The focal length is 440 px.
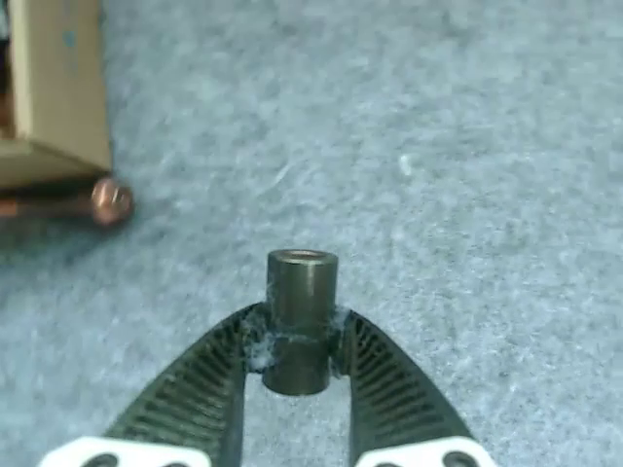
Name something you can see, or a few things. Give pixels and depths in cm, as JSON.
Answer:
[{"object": "dark sleeve", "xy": [299, 311], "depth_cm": 10.5}]

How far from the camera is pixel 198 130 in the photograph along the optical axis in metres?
0.19

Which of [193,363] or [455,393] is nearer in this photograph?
[193,363]

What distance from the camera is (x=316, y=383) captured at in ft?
0.36

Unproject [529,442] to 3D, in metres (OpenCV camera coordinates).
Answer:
(0.084, 0.085, 0.180)

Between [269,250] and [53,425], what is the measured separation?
12.1cm

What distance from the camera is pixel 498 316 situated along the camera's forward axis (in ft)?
0.60

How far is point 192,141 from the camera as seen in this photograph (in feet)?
0.64

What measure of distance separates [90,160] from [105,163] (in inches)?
0.44

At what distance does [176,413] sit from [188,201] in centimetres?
12.3

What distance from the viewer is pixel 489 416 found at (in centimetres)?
18.1

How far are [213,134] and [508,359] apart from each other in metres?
0.16

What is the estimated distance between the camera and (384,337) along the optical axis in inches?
4.36

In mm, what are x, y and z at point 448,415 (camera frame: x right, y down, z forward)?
(24, 35, 85)

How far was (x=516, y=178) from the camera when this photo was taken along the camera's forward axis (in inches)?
7.36

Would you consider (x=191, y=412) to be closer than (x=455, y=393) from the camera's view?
Yes

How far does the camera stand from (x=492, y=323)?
0.18 m
